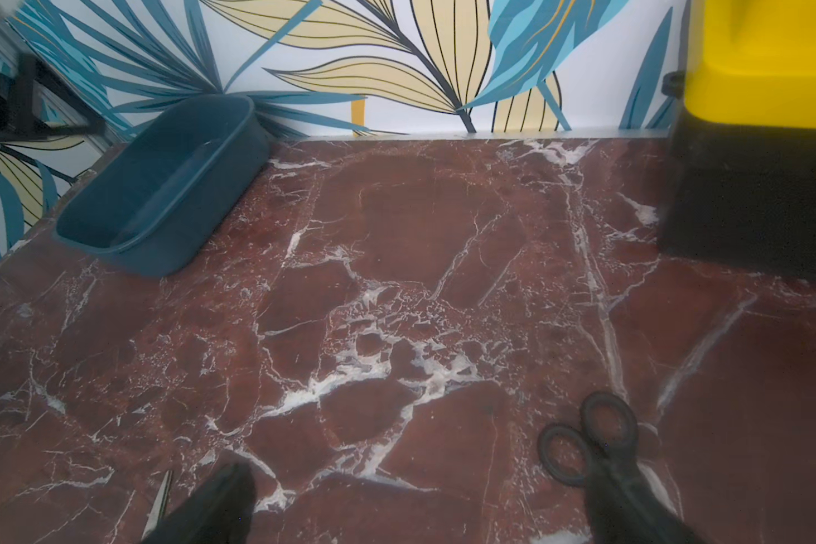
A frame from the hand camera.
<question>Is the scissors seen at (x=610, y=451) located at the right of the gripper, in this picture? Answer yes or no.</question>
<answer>Yes</answer>
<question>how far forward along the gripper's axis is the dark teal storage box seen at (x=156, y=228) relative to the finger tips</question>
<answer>About 29.8 cm</answer>
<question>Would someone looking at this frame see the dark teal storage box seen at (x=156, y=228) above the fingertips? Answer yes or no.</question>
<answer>Yes</answer>
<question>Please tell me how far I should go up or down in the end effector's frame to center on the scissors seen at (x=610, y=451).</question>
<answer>Down by 11.1 cm</answer>
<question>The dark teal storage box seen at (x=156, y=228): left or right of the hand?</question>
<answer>Left</answer>
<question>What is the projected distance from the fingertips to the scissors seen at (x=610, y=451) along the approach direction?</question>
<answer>About 9.8 cm</answer>
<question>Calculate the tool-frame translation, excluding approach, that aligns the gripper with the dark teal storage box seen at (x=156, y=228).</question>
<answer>Left by 27.1 cm and down by 5.3 cm</answer>
